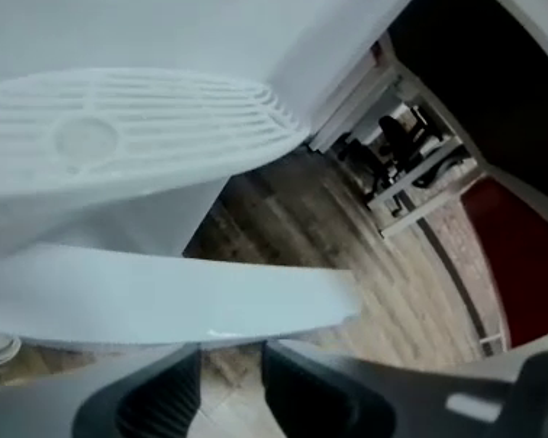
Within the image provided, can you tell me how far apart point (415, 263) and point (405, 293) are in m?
0.352

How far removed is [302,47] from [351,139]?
1571mm

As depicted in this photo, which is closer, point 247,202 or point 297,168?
point 247,202

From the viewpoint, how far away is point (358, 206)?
46.42 inches

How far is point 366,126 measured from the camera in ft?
4.897

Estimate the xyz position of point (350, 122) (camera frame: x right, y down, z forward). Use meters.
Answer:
(0.428, -0.526, 1.174)

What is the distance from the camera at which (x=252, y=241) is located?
0.634 m

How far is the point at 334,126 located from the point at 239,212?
0.787 meters

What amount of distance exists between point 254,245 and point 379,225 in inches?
34.23

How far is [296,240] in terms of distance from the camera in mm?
747

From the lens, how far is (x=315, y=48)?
0.490 ft

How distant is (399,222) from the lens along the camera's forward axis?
3.821 ft

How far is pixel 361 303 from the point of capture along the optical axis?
2.531 feet

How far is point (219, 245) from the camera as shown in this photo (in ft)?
1.833

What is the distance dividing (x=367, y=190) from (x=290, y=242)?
89.0cm

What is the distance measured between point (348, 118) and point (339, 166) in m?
0.299

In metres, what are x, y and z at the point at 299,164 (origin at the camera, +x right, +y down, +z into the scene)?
(0.125, -0.260, 1.057)

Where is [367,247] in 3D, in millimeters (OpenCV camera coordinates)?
(435, 126, 1007)

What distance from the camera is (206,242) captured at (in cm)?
54.0

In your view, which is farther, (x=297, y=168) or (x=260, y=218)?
(x=297, y=168)
